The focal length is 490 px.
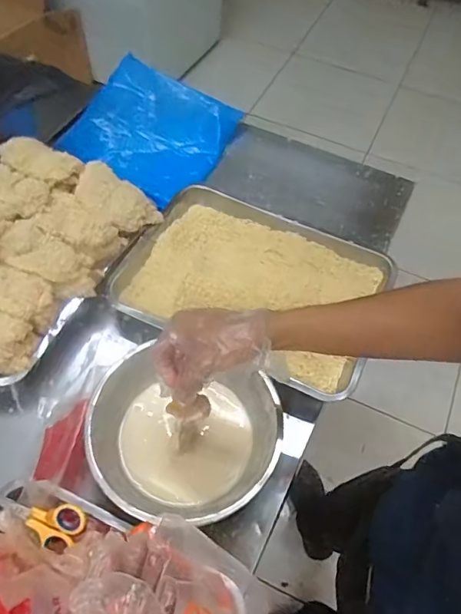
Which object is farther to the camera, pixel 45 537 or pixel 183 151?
pixel 183 151

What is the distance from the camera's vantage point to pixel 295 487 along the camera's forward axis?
1.358 meters

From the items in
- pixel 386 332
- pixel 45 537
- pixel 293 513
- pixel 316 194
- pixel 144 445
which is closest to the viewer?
pixel 386 332

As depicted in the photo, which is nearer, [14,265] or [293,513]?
[14,265]

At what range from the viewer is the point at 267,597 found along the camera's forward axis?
49.17 inches

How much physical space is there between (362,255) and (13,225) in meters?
0.533

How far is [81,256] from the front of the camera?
71.3 centimetres

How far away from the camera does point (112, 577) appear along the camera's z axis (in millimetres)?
307

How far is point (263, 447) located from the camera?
23.98 inches

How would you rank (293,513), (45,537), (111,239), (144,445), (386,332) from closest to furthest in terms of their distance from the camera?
(386,332) → (45,537) → (144,445) → (111,239) → (293,513)

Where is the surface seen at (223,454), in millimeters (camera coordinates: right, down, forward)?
(-10, 196, 653)

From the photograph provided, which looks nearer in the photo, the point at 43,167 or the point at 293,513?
the point at 43,167

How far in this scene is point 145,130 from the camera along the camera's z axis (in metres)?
0.955

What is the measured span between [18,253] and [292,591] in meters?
1.126

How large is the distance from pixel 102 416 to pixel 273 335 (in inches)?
10.46

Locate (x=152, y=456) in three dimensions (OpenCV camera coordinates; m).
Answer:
(-0.100, 0.191, 0.629)

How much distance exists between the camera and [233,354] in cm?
48.2

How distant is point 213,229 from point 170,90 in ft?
1.012

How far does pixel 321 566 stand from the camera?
1.364 metres

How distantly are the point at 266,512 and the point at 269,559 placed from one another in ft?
2.796

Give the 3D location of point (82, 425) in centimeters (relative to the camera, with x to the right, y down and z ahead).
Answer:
(-18.4, 14.8, 61.2)

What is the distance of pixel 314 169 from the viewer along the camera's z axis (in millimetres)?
952

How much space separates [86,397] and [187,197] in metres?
0.412
